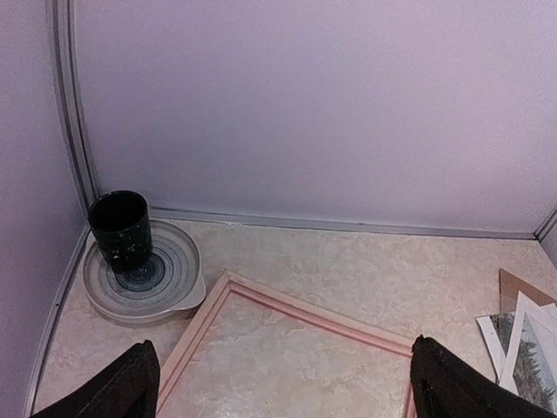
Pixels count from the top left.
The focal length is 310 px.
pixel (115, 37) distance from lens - 0.339 m
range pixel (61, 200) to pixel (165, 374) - 0.318 m
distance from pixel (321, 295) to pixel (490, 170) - 0.445 m
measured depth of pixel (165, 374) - 0.317 m
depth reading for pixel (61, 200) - 0.412 m
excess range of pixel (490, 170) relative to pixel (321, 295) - 0.083 m
